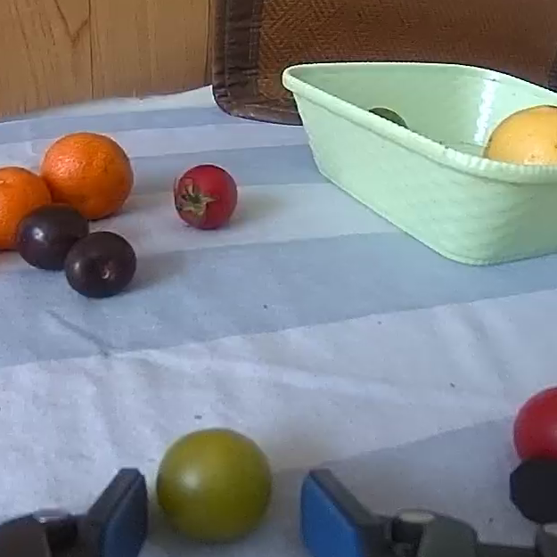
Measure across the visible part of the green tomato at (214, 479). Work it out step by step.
True size ≈ 2.7 cm
Edge pixels: (214, 429), (214, 543)
Size in the image = 543 - 429 = 114 px
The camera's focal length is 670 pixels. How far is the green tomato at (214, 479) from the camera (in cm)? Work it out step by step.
Depth = focal length · true size / size in the image = 670 · 2.7 / 114 = 15.9 cm
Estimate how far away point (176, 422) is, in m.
0.194
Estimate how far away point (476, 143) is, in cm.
41.0
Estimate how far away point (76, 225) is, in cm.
24.9
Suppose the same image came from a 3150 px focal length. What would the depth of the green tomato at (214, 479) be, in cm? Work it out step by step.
Depth = focal length · true size / size in the image = 3150 · 2.7 / 114 = 74.6 cm
